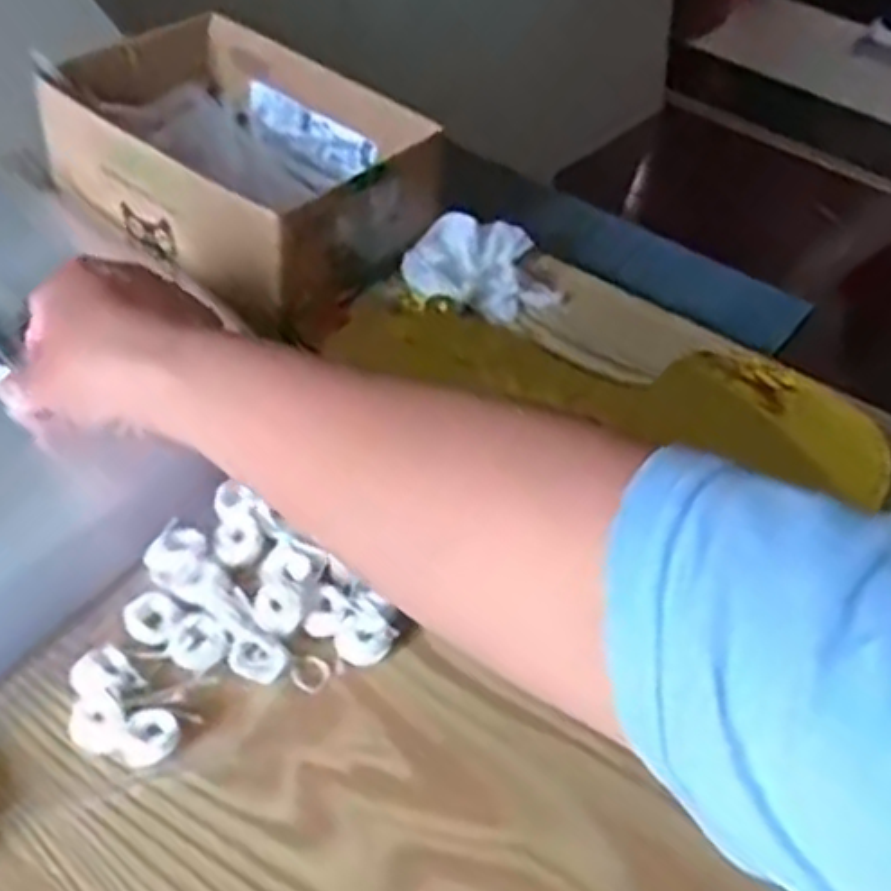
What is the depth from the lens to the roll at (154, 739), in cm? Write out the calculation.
Edges: (150, 707), (150, 769)
Physical span across the line of sight ≈ 2.2 cm
Span in the image = 769 - 707 = 62 px
Focal length ≈ 1070 px
Distance = focal length × physical span / span in the image = 1070 × 2.2 / 62 = 38.0 cm
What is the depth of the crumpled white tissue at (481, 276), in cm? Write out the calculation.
Edges: (404, 254), (562, 297)
Physical span across the line of sight ≈ 8.5 cm
Span in the image = √((562 - 404)² + (297 - 254)²) = 164 px
Distance = focal length × physical span / span in the image = 1070 × 8.5 / 164 = 55.5 cm
